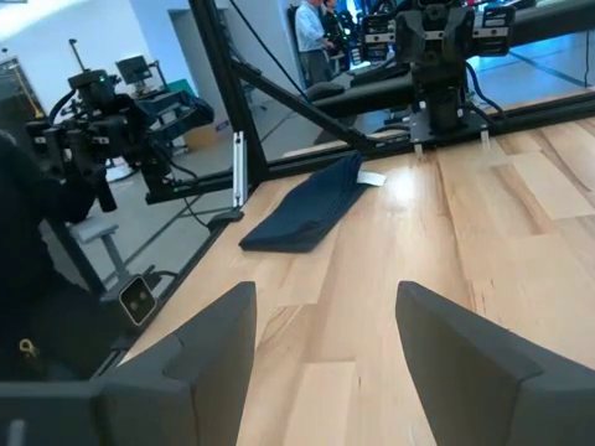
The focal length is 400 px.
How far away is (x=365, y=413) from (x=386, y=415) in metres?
0.014

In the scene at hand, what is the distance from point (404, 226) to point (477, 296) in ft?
0.531

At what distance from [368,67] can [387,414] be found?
1.192 m

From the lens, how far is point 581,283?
1.057ft

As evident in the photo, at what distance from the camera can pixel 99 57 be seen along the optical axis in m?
4.818

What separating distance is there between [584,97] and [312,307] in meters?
0.622

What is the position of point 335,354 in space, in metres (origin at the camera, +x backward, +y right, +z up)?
(-0.330, 0.031, -0.108)

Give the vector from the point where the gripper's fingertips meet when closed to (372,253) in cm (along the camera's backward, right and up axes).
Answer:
(-34.7, 7.5, -1.5)

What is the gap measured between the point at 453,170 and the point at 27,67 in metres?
5.549

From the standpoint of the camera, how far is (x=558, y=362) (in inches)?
2.50

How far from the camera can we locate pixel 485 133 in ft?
2.207

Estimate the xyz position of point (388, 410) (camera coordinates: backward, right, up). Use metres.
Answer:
(-0.269, 0.061, -0.126)

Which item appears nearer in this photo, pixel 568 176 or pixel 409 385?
pixel 409 385

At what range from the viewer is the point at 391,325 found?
13.44 inches

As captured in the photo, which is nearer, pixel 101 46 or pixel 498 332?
pixel 498 332

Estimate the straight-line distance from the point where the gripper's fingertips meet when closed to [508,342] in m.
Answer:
0.047

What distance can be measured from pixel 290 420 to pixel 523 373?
0.256 metres

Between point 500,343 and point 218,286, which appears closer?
point 500,343

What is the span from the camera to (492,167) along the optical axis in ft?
1.864

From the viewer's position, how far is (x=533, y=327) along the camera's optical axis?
11.68 inches

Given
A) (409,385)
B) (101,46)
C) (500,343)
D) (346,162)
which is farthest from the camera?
(101,46)

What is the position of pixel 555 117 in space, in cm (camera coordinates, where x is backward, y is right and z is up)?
(-65.7, 42.2, 17.3)

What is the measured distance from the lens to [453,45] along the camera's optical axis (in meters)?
0.484

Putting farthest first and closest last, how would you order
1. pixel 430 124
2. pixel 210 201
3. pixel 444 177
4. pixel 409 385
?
pixel 210 201 > pixel 430 124 > pixel 444 177 > pixel 409 385

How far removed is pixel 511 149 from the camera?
2.016 ft

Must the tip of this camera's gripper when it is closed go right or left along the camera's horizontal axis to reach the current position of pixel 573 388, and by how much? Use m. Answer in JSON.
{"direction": "right", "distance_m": 0.028}

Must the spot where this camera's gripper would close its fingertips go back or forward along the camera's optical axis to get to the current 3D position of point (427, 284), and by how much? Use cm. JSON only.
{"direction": "forward", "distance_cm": 26.9}
